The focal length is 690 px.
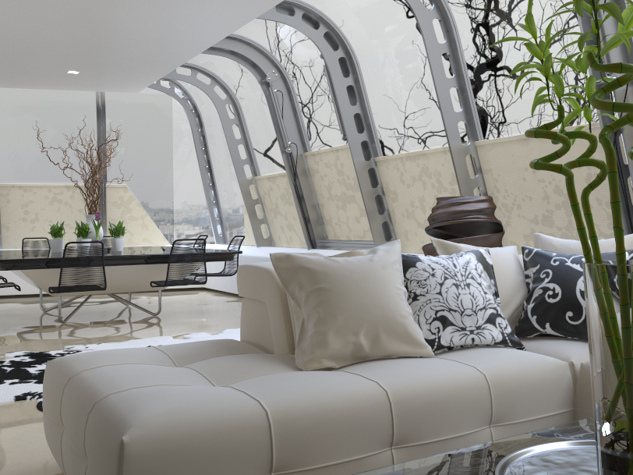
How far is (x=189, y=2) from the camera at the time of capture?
576 cm

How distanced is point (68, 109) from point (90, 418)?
9208 mm

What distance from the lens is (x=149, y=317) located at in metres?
8.01

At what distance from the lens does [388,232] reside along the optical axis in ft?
24.6

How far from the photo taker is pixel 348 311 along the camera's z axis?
2.78 metres

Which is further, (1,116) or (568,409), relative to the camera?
(1,116)

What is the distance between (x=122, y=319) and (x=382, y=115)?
3.70m

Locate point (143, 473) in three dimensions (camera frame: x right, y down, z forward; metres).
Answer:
(-0.48, 0.66, 1.97)

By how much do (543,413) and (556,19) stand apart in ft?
10.6

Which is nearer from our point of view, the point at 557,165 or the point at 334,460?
the point at 557,165

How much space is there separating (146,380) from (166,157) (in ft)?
29.7

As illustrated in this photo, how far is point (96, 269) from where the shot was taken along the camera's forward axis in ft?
23.8

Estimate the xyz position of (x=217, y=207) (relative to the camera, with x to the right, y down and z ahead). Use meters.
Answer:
(-1.65, -0.50, 11.66)

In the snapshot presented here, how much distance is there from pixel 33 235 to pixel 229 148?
11.9 ft

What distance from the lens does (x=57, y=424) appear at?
2.79 m

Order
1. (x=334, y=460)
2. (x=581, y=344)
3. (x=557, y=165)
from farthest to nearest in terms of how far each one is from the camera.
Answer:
(x=581, y=344) > (x=334, y=460) > (x=557, y=165)

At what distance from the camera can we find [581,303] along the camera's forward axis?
3114 mm

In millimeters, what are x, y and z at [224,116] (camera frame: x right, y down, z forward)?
(-1297, -1702, 9745)

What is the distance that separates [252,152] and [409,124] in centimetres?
369

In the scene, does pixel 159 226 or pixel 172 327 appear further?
pixel 159 226

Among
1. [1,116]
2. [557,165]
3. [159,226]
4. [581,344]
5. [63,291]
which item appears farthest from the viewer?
[159,226]

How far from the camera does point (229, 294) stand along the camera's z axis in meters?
10.6

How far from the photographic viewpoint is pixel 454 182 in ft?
20.7
